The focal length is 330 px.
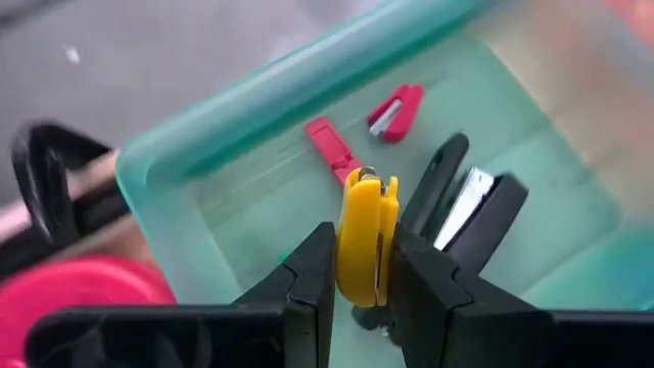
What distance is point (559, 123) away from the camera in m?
0.225

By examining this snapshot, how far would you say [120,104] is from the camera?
3.686 feet

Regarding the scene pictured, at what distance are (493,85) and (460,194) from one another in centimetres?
9.7

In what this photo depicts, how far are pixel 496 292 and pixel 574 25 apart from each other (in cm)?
27.0

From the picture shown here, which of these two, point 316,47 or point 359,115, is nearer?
point 316,47

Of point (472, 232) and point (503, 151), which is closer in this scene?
point (472, 232)

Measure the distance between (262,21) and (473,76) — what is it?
1.135m

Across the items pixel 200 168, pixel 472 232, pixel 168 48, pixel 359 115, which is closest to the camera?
pixel 472 232

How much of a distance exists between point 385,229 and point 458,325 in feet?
0.131

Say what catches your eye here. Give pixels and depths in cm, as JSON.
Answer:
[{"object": "black stapler", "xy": [465, 199], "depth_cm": 18.8}, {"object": "green bin", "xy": [169, 194], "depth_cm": 19.1}, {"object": "small yellow stapler", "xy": [367, 237], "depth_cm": 9.2}]

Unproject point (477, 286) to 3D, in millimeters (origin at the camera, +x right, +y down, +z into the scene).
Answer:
(30, 20, 66)

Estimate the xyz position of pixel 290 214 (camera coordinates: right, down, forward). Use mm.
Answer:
(-25, 18, 217)

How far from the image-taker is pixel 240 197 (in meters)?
0.220

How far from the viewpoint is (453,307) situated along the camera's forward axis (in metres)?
0.058

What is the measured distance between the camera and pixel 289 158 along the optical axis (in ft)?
0.738

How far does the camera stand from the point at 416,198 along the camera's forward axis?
190 millimetres

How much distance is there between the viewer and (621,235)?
0.205m

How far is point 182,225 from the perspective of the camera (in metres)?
0.205
